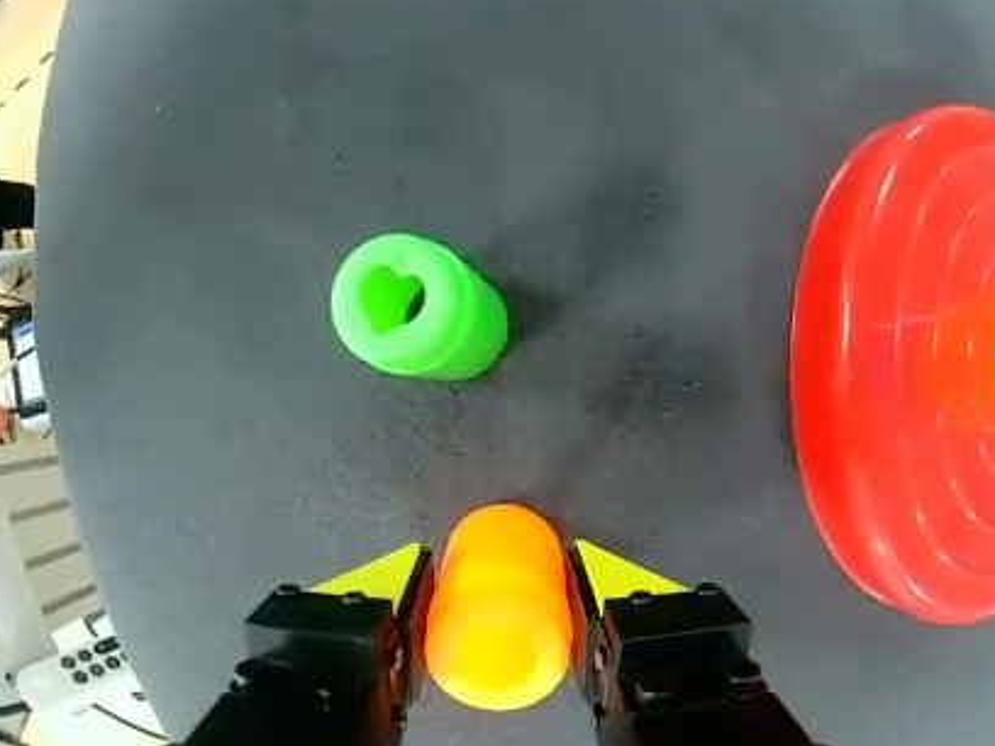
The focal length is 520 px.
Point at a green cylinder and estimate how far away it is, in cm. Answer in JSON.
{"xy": [452, 305], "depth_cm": 8.1}
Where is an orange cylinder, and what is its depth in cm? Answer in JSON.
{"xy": [501, 625], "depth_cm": 8.0}
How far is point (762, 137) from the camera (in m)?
0.123
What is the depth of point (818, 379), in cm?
11.2
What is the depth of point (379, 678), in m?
0.068
